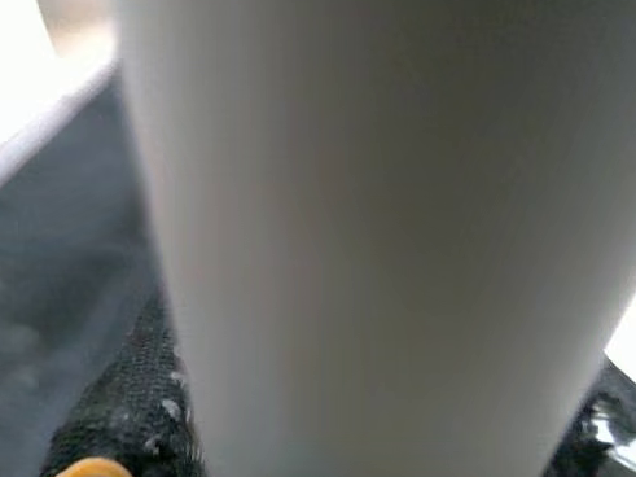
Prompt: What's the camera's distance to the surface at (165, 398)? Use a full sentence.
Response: The depth at the surface at (165, 398) is 60 millimeters.

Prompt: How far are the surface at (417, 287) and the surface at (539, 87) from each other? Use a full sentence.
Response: As the crow flies, the surface at (417, 287) to the surface at (539, 87) is 19 millimeters.

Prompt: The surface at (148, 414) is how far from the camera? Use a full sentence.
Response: The surface at (148, 414) has a depth from the camera of 59 millimeters.

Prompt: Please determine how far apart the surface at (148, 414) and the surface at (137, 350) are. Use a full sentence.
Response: The 3D distance between the surface at (148, 414) and the surface at (137, 350) comes to 10 millimeters.

